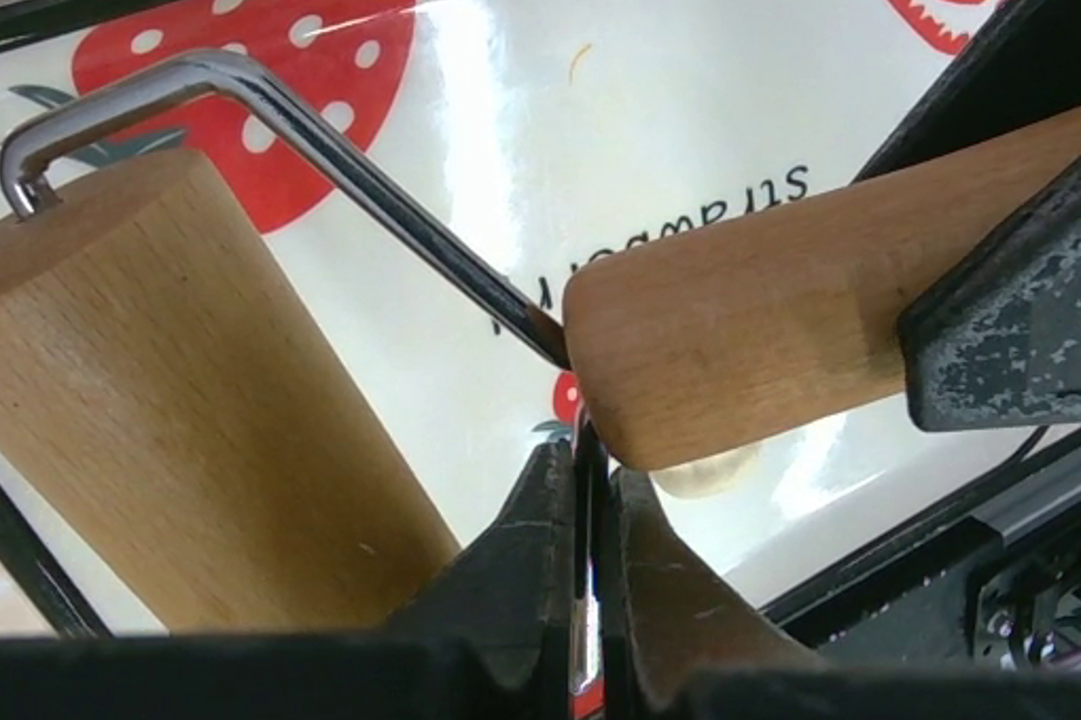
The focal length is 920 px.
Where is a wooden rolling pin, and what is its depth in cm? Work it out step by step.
Position in the image: (107, 327)
Opposite edges: (56, 507), (321, 336)
Apparent span = sqrt((321 - 56)**2 + (507 - 336)**2) = 315 px
True span ~ 3.6 cm
Distance = focal length * true span / apparent span = 920 * 3.6 / 315 = 10.5 cm
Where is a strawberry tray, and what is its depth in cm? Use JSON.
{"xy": [619, 41], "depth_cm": 23.1}
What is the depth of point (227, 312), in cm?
10.6
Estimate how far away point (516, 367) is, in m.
0.26
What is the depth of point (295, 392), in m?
0.11
